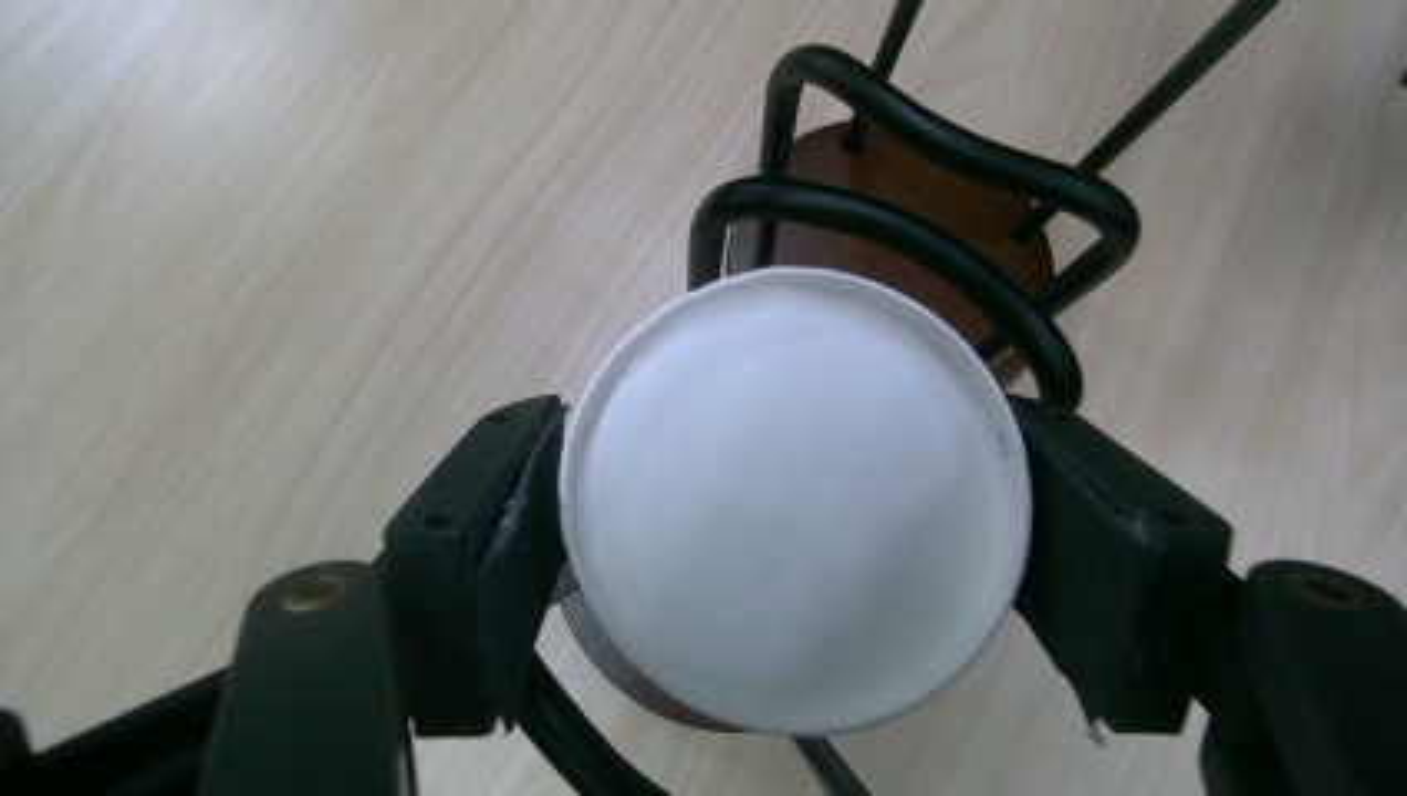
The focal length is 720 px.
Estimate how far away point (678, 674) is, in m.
0.076
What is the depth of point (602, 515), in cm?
8.0
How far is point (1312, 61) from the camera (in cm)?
26.9
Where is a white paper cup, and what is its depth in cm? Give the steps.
Position in the image: (798, 482)
Opposite edges: (630, 334), (961, 665)
Size in pixels = sqrt((961 - 630)**2 + (665 - 334)**2) = 468 px
Real size ~ 5.1 cm
Depth = focal length * real size / size in pixels = 720 * 5.1 / 468 = 7.8 cm
